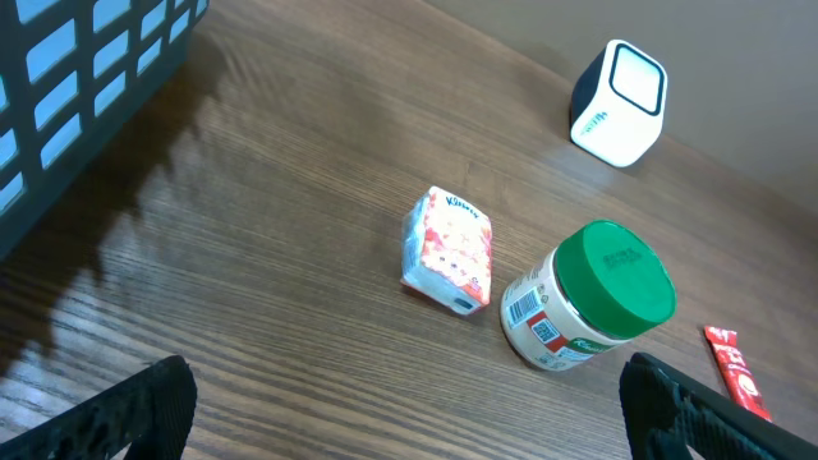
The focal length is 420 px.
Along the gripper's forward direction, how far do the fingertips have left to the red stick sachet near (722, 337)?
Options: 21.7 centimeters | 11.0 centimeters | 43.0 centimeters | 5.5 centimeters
21.7 centimeters
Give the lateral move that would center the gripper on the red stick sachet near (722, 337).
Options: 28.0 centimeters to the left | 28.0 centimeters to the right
28.0 centimeters to the right
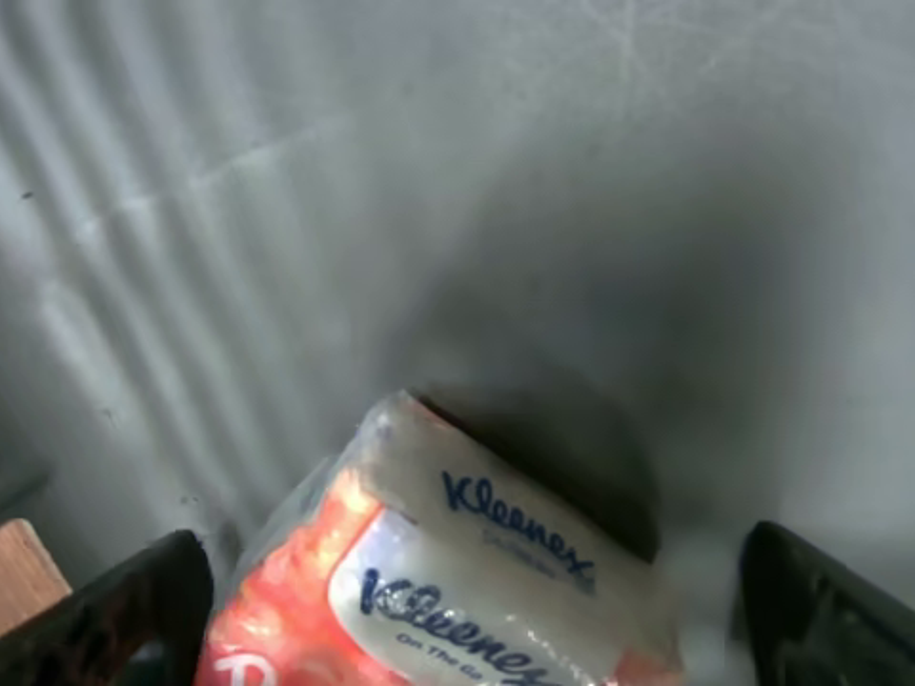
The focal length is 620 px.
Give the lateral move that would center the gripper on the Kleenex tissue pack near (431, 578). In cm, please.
0.5 centimeters to the left
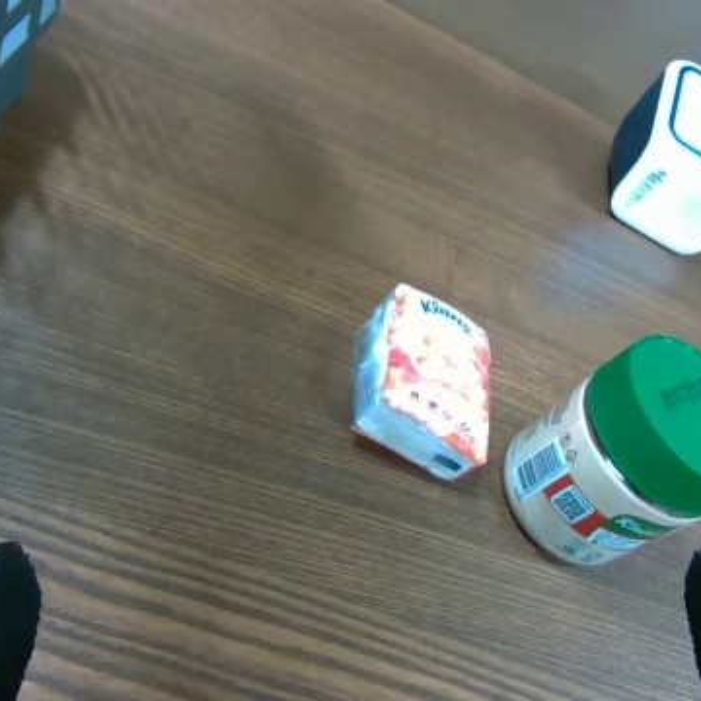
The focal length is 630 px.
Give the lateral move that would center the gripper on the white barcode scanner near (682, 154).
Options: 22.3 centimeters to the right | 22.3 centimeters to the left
22.3 centimeters to the right
